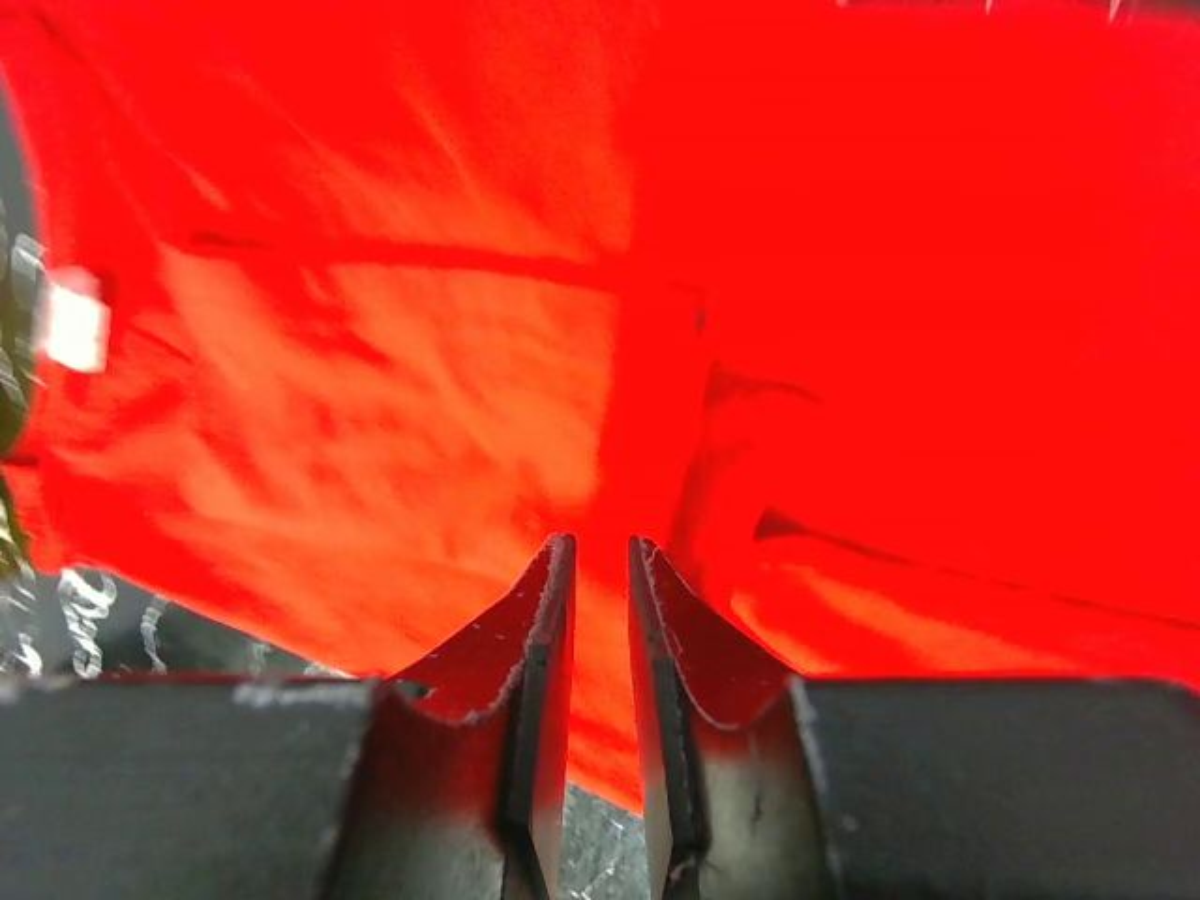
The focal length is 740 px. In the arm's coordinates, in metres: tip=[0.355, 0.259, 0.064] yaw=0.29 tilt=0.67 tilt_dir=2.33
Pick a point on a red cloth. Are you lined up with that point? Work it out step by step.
Red cloth: pixel (432, 261)
Where the gripper would land if lowered straight down: (656, 490)
Error right in the image ≈ -0.058 m
Error up in the image ≈ 0.056 m
Image right, in the arm's axes = (cos(yaw), sin(yaw)) = (cos(0.29), sin(0.29)) = (0.958, 0.286)
Image up, in the arm's axes = (-sin(yaw), cos(yaw)) = (-0.286, 0.958)
Move = error right × image right + error up × image up = -0.058 × (0.958, 0.286) + 0.056 × (-0.286, 0.958) = (-0.072, 0.037) m
New position = tip + move = (0.355, 0.259) + (-0.072, 0.037) = (0.283, 0.296) m
Distance to move = √((-0.072)² + 0.037²) = 0.081 m
Lined up (within 0.02 m)? 0.081 ≥ 0.02, so no
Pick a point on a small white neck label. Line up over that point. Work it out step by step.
Small white neck label: pixel (72, 314)
Where the gripper would land if lowered straight down: (656, 490)
Error right in the image ≈ -0.185 m
Error up in the image ≈ 0.042 m
Image right, in the arm's axes = (cos(yaw), sin(yaw)) = (cos(0.29), sin(0.29)) = (0.958, 0.286)
Image up, in the arm's axes = (-sin(yaw), cos(yaw)) = (-0.286, 0.958)
Move = error right × image right + error up × image up = -0.185 × (0.958, 0.286) + 0.042 × (-0.286, 0.958) = (-0.189, -0.013) m
New position = tip + move = (0.355, 0.259) + (-0.189, -0.013) = (0.166, 0.246) m
Distance to move = √((-0.189)² + (-0.013)²) = 0.189 m
Already lined up (within 0.02 m)? 0.189 ≥ 0.02, so no
